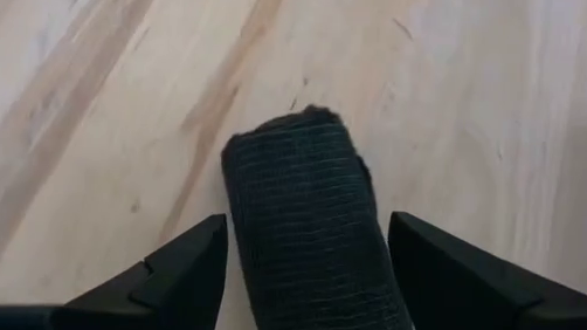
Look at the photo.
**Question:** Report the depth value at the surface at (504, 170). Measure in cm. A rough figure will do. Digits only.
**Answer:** 16

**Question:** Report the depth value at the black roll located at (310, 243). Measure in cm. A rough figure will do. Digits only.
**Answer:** 10

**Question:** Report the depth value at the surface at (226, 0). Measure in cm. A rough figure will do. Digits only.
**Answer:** 16

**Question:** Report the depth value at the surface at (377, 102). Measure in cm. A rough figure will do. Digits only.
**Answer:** 16

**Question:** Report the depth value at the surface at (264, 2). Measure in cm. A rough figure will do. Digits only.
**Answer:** 16

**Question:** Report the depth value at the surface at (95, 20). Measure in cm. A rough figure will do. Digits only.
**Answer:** 14

